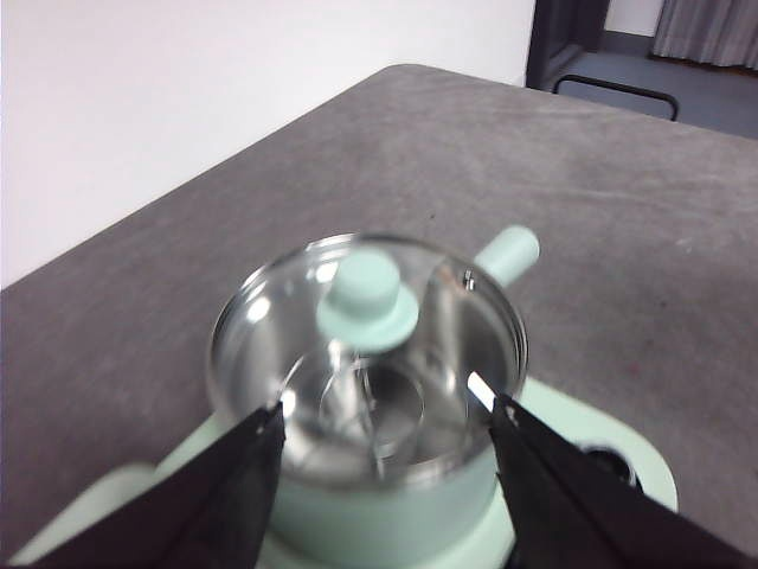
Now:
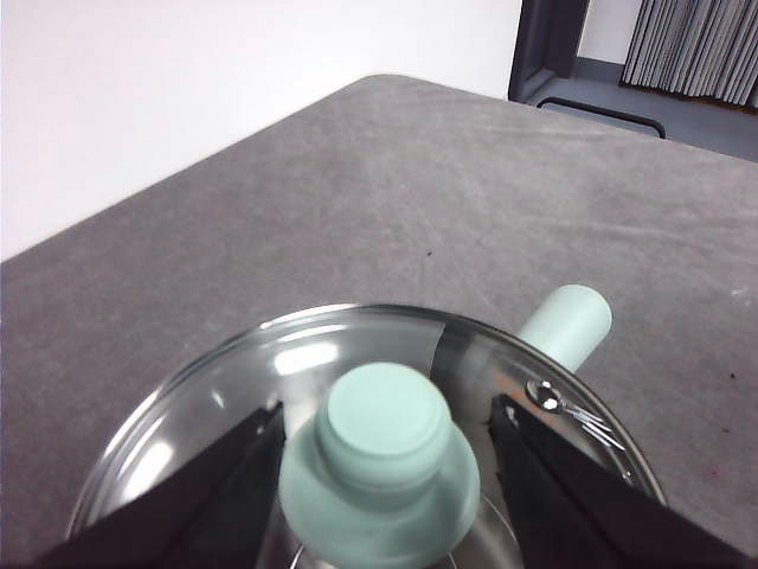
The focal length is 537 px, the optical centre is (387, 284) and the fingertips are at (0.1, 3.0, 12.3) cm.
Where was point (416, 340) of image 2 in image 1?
[400, 257]
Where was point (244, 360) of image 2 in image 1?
[302, 267]
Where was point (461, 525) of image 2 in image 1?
[404, 329]
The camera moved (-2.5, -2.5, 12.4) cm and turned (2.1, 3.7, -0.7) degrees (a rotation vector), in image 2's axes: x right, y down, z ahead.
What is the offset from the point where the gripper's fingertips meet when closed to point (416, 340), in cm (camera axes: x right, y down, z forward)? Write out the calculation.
Same point in image 1: (400, 257)
Lens distortion: small
Corrected for the turn = (400, 257) rotated by (-2.1, -3.7, 0.7) degrees = (366, 277)
Disparity in y = 277 - 340 = -63 px
Pixels from centre = 277 - 284 = -7 px
Depth = (focal length * move down - pixels from centre * move ahead) / disparity = (537 * (-2.5) - (-7) * 12.4) / (-63) = (-1342.5 - (-86.8)) / (-63) = -1255.7 / (-63) = 19.9 cm
Right of the camera = (x - centre x) * depth / focal length = (416 - 387) * 19.9 / 537 = 1.1 cm
Down from the camera = (y - centre y) * depth / focal length = (340 - 284) * 19.9 / 537 = 2.1 cm
From the fingertips = (right, down, depth) - fingertips = (1.1, 2.1, 19.9) - (0.1, 3.0, 12.3) = (1.0, -0.9, 7.6) cm
Between the fingers? no
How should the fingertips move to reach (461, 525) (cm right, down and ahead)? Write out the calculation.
Same point in image 1: (404, 329)
Lens distortion: small
Corrected for the turn = (404, 329) rotated by (-2.1, -3.7, 0.7) degrees = (369, 349)
Disparity in y = 349 - 525 = -176 px
Pixels from centre = 349 - 284 = 65 px
Depth = (focal length * move down - pixels from centre * move ahead) / disparity = (537 * (-2.5) - 65 * 12.4) / (-176) = (-1342.5 - 806) / (-176) = -2148.5 / (-176) = 12.2 cm
Right of the camera = (x - centre x) * depth / focal length = (461 - 387) * 12.2 / 537 = 1.7 cm
Down from the camera = (y - centre y) * depth / focal length = (525 - 284) * 12.2 / 537 = 5.5 cm
From the fingertips = (right, down, depth) - fingertips = (1.7, 5.5, 12.2) - (0.1, 3.0, 12.3) = (1.6, 2.5, -0.1) cm
Between the fingers? no
